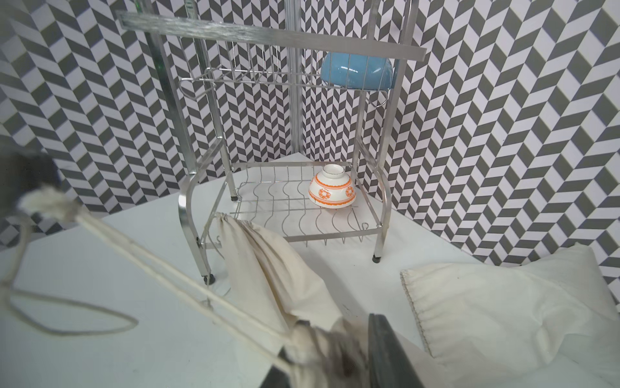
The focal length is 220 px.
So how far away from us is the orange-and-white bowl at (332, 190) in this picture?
47.2 cm.

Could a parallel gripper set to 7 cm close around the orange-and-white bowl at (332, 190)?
No.

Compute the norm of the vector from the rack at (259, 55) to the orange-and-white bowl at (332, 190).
45.2 cm.

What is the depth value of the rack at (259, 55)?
62.8 cm.

